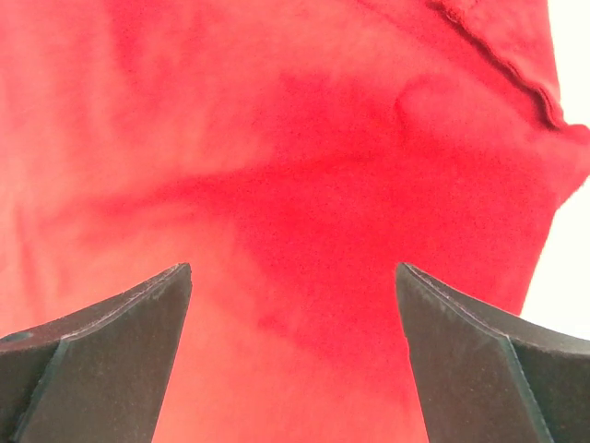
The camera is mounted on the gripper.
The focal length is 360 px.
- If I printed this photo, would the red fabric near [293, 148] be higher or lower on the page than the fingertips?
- The red fabric near [293, 148] is higher in the photo.
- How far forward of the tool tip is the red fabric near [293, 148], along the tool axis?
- The gripper's remaining advance to be level with the red fabric is 9.4 cm.
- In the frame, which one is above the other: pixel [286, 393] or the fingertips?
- In the frame, the fingertips are above pixel [286, 393].
